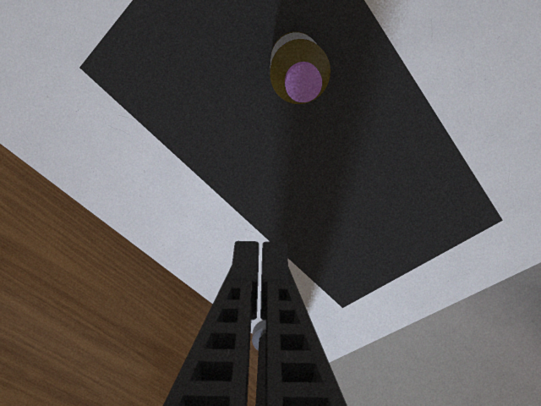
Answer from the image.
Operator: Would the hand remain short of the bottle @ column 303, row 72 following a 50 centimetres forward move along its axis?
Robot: Nope
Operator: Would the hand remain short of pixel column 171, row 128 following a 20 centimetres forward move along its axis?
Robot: Yep
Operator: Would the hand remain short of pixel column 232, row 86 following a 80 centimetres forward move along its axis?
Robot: Nope
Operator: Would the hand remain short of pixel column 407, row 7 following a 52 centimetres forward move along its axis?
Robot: Nope
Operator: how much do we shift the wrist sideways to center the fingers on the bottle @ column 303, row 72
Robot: Right: 0.030 metres
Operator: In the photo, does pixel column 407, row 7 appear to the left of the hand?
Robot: Nope
